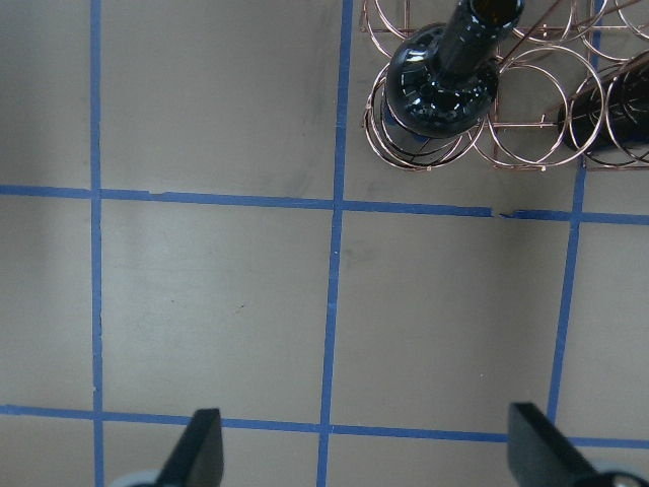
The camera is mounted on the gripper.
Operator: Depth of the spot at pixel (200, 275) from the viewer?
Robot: 0.480 metres
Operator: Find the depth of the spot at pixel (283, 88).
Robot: 0.454 metres
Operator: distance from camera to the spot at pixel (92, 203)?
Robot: 0.473 metres
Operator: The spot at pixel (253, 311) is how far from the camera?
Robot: 0.484 metres
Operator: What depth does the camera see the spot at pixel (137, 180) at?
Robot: 0.469 metres
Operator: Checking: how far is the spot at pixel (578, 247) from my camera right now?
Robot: 0.468 metres
